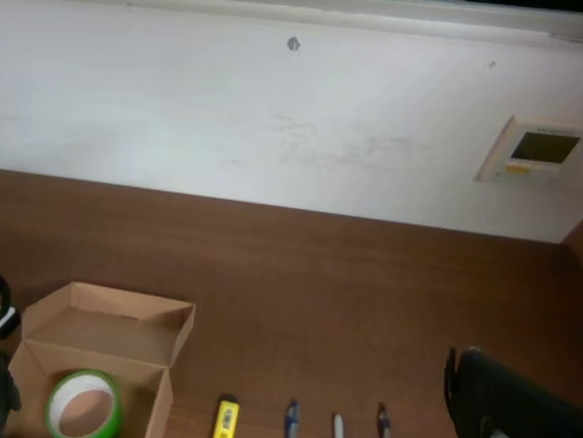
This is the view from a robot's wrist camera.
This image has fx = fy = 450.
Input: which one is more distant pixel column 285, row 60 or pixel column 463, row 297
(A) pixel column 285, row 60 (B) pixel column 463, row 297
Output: B
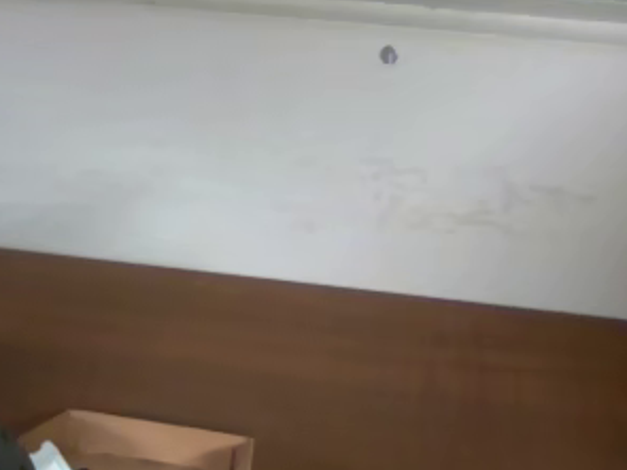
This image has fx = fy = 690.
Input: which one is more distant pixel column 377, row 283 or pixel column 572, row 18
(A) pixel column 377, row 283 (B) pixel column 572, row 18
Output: A
